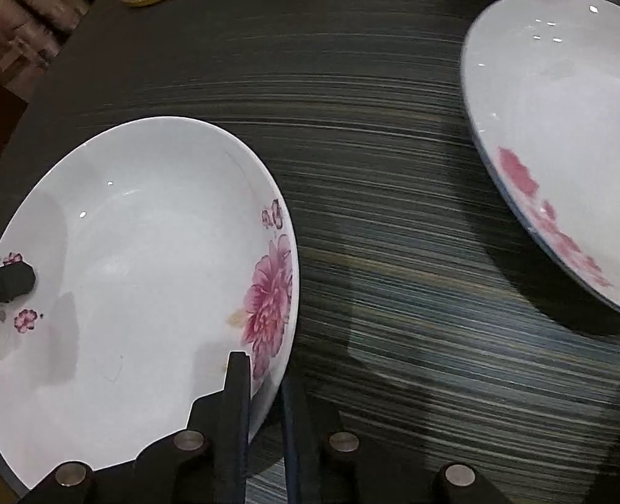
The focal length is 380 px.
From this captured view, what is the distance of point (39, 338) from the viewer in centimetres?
17.0

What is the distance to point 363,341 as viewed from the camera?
14.6 cm

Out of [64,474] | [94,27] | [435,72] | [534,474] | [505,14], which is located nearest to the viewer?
[64,474]

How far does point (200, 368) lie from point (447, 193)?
128mm

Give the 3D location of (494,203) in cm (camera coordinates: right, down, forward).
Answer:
(7.9, -2.1, 14.8)

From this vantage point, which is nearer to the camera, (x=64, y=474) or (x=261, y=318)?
(x=64, y=474)

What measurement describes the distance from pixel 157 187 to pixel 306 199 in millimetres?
76

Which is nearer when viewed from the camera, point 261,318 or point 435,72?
point 261,318

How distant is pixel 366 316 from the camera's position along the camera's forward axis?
0.489ft

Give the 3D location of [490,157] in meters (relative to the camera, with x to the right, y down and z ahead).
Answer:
(0.064, -0.033, 0.122)

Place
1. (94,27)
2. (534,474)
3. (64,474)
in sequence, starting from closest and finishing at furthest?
(64,474) < (534,474) < (94,27)

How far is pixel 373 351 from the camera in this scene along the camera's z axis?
144 mm

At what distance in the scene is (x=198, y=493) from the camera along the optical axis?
62 millimetres

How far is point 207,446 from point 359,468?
0.03m

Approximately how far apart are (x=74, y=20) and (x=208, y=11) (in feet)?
1.79

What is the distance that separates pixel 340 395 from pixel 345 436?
0.213ft

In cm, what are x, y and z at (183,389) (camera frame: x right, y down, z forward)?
(-5.3, 5.8, 14.9)

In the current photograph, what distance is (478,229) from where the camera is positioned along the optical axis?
147 millimetres

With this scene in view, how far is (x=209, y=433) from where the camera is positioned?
0.08 m

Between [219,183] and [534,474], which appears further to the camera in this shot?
[219,183]

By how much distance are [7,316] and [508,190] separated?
248mm

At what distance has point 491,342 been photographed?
133mm

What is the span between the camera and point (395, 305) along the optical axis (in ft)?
0.48
